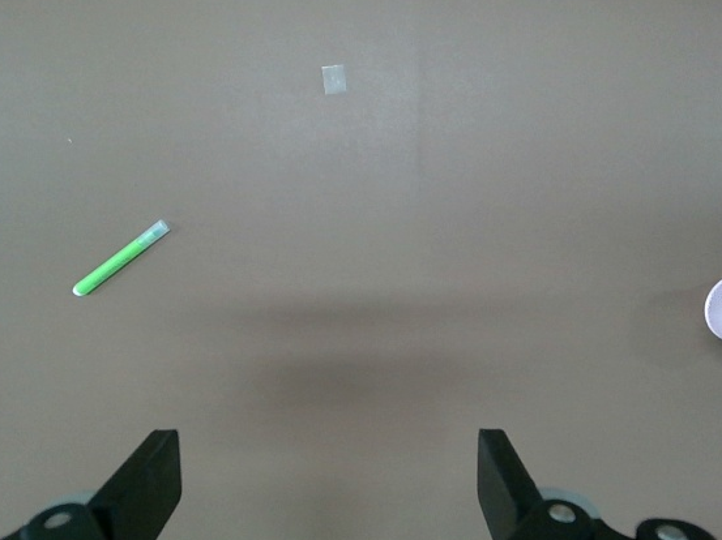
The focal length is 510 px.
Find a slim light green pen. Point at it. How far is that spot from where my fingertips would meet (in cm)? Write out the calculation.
Where the fingertips would meet: pixel (330, 440), depth ≈ 16.4 cm
Slim light green pen: pixel (120, 258), depth ≈ 57.0 cm
Ahead = object depth - fingertip depth = 57.0 - 16.4 = 40.6 cm
Right of the fingertips ≈ -26.2 cm
Down from the fingertips ≈ -5.2 cm
Distance = sqrt(ahead^2 + right^2 + down^2) = sqrt(40.6^2 + (-26.2)^2 + (-5.2)^2) = 48.6 cm
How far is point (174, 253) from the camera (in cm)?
57.4
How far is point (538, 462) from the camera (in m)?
0.61
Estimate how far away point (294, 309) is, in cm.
58.3
